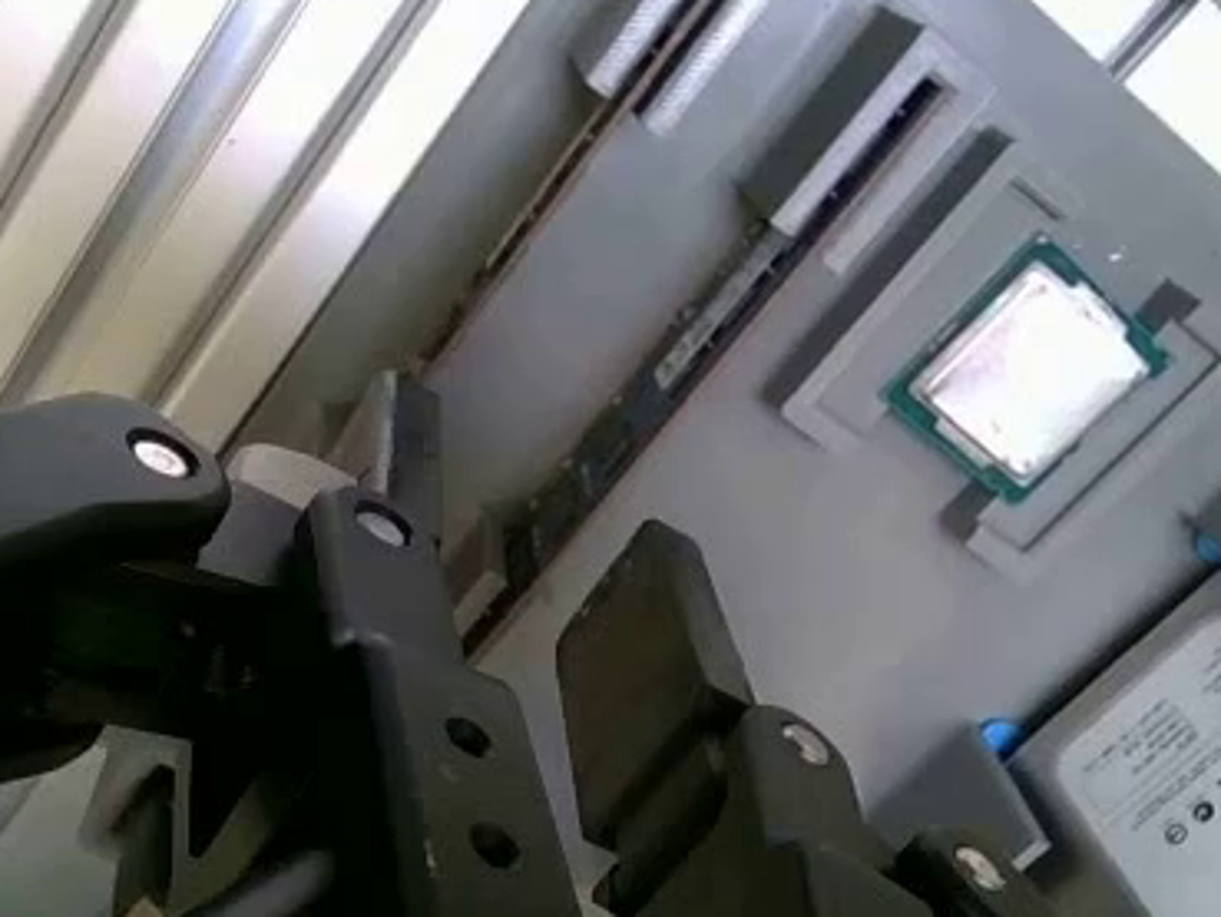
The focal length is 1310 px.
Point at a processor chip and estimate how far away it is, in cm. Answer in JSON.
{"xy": [1040, 359], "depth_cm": 22.5}
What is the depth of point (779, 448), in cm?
24.4
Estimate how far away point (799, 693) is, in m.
0.27
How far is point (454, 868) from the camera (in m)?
0.08
